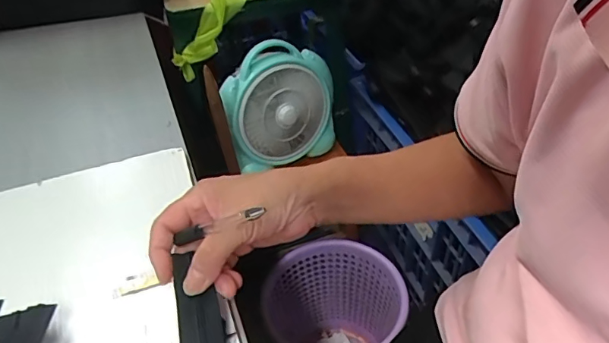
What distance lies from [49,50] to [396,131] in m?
0.682

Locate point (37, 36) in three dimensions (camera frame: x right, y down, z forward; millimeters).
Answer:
(-435, -221, 805)

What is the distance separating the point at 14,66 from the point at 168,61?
24.3cm

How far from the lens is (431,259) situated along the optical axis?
0.959 meters

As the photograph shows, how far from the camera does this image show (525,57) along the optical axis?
0.280 meters

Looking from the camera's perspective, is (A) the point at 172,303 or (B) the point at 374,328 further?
(B) the point at 374,328

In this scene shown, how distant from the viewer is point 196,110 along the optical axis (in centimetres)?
102.9

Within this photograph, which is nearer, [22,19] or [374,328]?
[22,19]

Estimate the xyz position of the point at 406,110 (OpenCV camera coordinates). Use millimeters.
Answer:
(195, -117, 943)

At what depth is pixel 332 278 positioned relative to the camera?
1.077 metres

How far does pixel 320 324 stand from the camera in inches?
45.18

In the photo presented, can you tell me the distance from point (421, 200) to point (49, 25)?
2.281 feet

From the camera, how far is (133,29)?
85.4 centimetres

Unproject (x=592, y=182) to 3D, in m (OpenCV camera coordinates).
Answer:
(0.143, 0.005, 0.245)

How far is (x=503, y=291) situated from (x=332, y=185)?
0.492 ft

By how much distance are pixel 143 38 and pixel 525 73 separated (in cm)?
70.8

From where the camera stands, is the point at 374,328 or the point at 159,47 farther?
the point at 374,328

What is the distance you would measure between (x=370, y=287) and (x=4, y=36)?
2.706 feet

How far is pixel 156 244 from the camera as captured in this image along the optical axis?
372 millimetres

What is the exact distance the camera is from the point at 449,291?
48.6cm

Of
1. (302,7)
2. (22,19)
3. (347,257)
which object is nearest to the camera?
(22,19)

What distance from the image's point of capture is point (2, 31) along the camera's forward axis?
31.34 inches

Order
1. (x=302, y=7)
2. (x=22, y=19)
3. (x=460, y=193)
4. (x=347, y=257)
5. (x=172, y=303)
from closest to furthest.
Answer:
(x=172, y=303) → (x=460, y=193) → (x=22, y=19) → (x=302, y=7) → (x=347, y=257)
